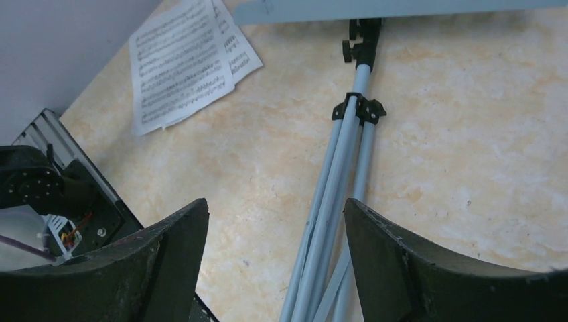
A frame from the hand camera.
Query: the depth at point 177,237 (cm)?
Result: around 10.2 cm
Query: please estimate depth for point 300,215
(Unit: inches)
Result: around 15.2 in
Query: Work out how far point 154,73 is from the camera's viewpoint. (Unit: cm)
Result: around 57.8 cm
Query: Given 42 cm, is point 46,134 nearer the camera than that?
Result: no
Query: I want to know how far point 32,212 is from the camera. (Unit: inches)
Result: around 21.4 in
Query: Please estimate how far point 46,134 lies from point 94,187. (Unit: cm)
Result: around 24.3 cm
